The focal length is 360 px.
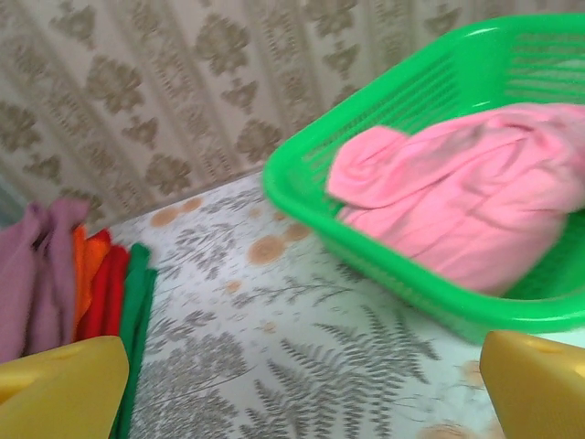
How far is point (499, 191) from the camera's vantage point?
295 mm

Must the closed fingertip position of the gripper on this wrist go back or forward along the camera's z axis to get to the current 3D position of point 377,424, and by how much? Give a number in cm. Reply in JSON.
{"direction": "forward", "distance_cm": 13.6}

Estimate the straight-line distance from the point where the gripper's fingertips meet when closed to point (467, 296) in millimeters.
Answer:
116

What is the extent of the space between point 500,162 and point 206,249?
1.012ft

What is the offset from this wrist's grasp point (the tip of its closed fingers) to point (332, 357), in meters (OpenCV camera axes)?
(0.026, 0.071, 0.179)

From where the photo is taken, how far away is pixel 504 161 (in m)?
0.304

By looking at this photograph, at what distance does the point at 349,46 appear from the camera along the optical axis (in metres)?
0.462

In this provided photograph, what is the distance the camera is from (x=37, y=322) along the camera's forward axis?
244mm

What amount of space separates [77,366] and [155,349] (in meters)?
0.273

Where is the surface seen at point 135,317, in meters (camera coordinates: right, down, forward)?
(-0.151, 0.092, 0.334)

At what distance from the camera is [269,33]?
1.423ft

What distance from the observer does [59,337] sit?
255 millimetres

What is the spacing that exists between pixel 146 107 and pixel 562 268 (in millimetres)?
475

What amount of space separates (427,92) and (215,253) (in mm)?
309

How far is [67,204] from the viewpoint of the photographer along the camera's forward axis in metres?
0.335

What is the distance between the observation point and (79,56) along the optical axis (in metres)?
0.407

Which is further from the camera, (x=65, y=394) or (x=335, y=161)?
(x=335, y=161)

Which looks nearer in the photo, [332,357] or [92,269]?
[332,357]

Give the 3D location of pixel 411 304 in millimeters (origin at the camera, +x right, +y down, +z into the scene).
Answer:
(91, 65, 277)

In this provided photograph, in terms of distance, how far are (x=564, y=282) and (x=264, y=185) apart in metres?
0.240

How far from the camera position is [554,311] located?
6.34 inches

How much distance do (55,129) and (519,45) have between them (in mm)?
574

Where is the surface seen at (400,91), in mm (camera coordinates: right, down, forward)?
(116, -141, 390)

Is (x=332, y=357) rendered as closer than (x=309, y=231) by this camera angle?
Yes

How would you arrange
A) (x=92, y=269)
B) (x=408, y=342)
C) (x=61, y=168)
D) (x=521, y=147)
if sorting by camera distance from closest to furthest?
(x=408, y=342)
(x=521, y=147)
(x=92, y=269)
(x=61, y=168)

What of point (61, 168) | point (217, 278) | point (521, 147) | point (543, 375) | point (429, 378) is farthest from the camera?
point (61, 168)

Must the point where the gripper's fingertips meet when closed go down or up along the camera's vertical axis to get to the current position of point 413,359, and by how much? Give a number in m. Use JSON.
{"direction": "down", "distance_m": 0.066}
